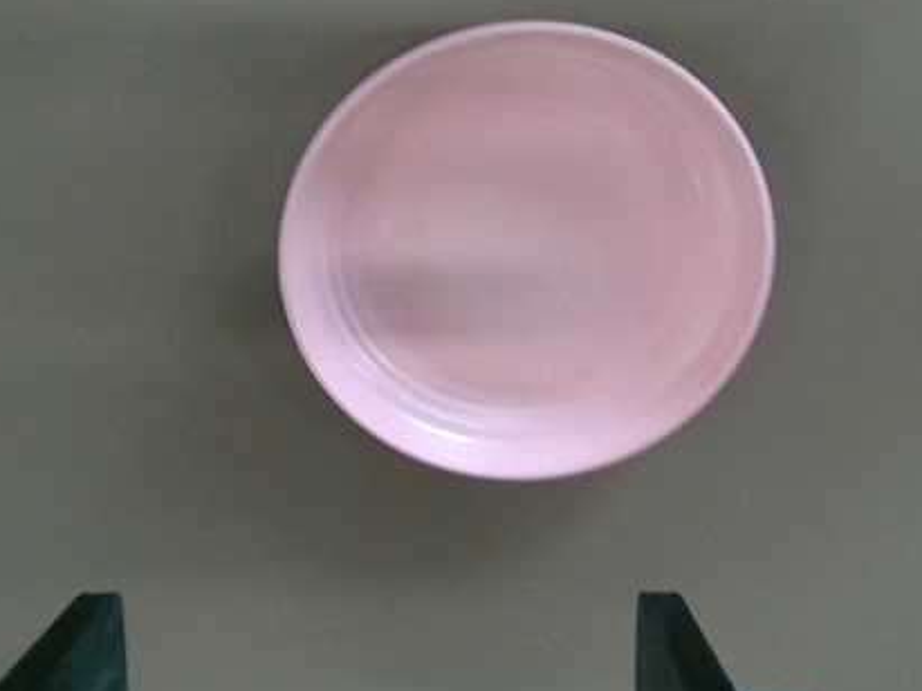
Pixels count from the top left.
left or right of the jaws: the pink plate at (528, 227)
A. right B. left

A

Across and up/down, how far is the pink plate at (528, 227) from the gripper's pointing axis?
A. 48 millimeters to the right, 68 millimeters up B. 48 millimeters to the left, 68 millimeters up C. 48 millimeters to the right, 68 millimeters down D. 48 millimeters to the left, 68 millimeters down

A

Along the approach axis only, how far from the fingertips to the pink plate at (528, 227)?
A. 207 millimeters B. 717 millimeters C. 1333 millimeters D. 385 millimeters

A

